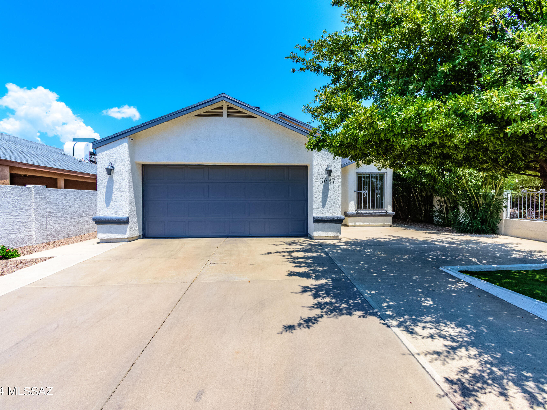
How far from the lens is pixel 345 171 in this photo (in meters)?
12.4

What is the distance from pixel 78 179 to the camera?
12.4 metres

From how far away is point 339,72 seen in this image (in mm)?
6773

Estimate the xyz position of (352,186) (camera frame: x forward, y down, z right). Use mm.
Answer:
(12253, -888, 3684)

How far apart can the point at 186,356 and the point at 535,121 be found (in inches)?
170

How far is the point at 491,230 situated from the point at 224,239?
9870 millimetres

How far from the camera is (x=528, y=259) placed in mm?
6068

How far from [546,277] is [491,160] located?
8.11ft

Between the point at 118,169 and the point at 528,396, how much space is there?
9637 millimetres

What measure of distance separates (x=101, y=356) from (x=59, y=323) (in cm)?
118

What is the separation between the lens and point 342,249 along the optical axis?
7290 mm

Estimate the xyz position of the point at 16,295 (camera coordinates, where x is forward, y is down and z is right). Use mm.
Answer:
(4278, 1450, -4127)

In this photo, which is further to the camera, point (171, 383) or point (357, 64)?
point (357, 64)

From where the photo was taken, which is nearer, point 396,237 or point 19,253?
point 19,253

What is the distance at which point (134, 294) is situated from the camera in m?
4.26

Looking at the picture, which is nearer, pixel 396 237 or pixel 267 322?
pixel 267 322

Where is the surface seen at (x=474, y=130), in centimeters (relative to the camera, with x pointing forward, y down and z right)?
(327, -94, 254)

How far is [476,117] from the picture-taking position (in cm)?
332

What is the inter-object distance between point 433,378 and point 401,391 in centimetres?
38

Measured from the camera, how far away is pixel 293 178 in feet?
30.5

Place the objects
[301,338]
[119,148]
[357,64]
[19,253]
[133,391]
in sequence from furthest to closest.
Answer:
[119,148] → [19,253] → [357,64] → [301,338] → [133,391]

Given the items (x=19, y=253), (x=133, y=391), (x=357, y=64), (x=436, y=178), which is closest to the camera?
(x=133, y=391)

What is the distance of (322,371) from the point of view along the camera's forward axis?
2422mm
